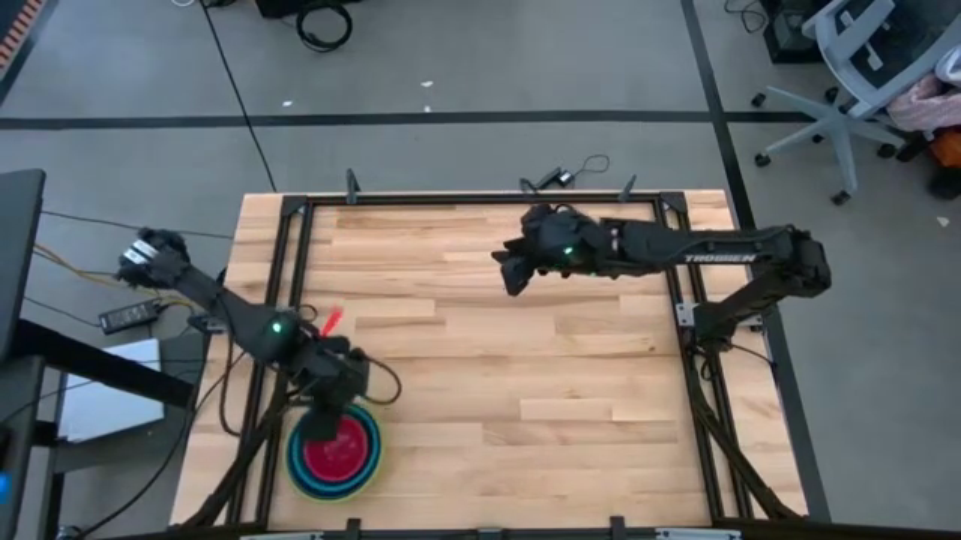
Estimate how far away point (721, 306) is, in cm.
87.9
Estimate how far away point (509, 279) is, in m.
0.732
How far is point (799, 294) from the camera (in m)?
0.692
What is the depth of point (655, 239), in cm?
67.0
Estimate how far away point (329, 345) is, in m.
0.837
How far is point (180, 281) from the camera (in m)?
0.655
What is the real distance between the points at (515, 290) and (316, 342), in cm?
30.5
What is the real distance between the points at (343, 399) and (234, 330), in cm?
17.5
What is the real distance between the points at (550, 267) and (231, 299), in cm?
46.8
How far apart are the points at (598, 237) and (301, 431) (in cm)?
53.5
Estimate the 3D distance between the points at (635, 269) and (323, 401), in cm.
52.9
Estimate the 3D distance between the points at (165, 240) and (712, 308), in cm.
92.6
